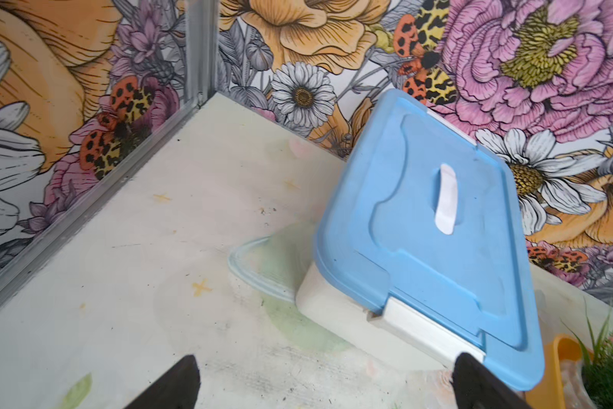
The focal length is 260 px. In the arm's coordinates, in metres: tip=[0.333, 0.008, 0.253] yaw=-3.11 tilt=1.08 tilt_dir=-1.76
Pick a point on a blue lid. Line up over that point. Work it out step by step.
Blue lid: at (385, 252)
Going straight down, the gripper lands at: (247, 390)
Gap right in the image ≈ 0.082 m
Gap up in the image ≈ 0.094 m
Image right, in the arm's axes = (cos(yaw), sin(yaw)) = (cos(-3.11), sin(-3.11)) = (-1.000, -0.032)
Image up, in the arm's axes = (-sin(yaw), cos(yaw)) = (0.032, -1.000)
Move = gap right · image right + gap up · image up = 0.082 · (-1.000, -0.032) + 0.094 · (0.032, -1.000) = (-0.079, -0.097) m
Goal = tip + move = (0.333, 0.008) + (-0.079, -0.097) = (0.254, -0.089) m
Distance to move = √((-0.079)² + (-0.097)²) = 0.125 m
Lined up before the move (within 0.02 m)? 0.125 ≥ 0.02, so no
